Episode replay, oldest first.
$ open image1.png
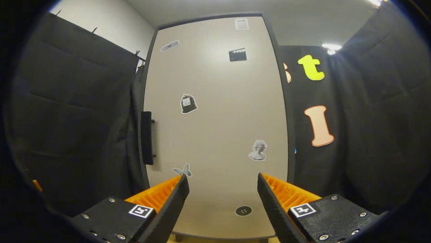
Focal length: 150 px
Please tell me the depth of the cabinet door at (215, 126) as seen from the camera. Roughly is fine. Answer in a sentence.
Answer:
The cabinet door at (215, 126) sits about 32 cm away.
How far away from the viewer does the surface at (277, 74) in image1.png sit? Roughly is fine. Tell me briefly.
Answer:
Roughly 31 cm.
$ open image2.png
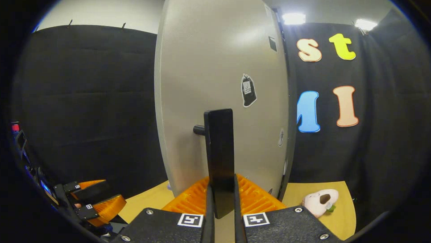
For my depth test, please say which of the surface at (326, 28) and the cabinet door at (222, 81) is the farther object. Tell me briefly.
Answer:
The surface at (326, 28).
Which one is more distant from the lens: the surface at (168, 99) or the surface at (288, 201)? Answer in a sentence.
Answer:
It's the surface at (288, 201).
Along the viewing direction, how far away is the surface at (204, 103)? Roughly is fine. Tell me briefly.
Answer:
Roughly 15 cm from the viewpoint.
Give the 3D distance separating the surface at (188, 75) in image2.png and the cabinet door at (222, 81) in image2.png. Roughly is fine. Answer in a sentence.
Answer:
The distance is about 5 cm.
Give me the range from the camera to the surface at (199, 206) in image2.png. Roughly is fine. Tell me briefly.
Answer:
Roughly 9 cm.
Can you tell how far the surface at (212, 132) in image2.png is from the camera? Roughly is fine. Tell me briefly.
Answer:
12 cm.
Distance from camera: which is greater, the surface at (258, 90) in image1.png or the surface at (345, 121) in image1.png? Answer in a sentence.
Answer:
The surface at (345, 121) in image1.png is farther.
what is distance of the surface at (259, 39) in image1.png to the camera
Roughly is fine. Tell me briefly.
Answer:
32 cm.
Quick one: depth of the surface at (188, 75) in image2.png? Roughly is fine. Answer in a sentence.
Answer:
I'd say 14 cm.
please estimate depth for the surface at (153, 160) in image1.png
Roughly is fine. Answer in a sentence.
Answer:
It's about 30 cm away.
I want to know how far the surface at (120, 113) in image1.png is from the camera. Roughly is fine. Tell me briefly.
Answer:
Approximately 112 cm.
